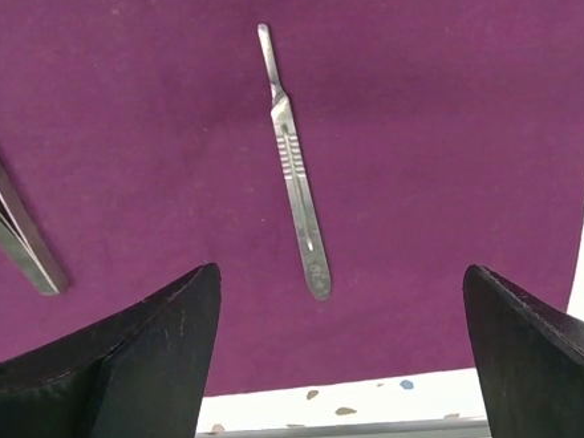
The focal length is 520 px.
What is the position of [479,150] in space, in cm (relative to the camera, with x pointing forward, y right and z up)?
(22.5, 8.4, 3.0)

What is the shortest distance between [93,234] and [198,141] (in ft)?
0.234

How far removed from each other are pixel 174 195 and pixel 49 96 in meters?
0.063

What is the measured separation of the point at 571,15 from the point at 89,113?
199 millimetres

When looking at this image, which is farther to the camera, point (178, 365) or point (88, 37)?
point (88, 37)

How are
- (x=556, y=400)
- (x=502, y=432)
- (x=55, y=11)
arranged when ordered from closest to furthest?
(x=556, y=400) → (x=502, y=432) → (x=55, y=11)

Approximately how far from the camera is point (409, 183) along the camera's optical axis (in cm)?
23.5

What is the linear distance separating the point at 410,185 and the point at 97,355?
17.5 centimetres

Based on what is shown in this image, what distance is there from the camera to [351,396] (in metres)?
0.310

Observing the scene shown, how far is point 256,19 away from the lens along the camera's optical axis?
7.93 inches

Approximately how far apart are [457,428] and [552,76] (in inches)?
8.93

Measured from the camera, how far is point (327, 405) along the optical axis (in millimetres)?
314

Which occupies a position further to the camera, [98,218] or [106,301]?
[106,301]

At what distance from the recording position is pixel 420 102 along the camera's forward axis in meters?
0.215

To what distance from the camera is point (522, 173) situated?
0.755 feet

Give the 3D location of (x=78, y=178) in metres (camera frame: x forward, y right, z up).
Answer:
(0.239, -0.093, 0.018)

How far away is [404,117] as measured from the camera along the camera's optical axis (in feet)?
0.718

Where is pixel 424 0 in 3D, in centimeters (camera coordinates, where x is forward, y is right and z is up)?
(19.5, 5.1, 8.4)

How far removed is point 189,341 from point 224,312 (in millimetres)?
154

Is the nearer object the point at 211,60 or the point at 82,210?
the point at 211,60

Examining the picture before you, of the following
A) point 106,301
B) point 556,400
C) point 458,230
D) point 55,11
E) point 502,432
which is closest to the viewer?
point 556,400

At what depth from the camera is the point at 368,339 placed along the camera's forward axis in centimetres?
28.3

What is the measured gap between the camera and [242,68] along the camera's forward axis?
0.694 ft
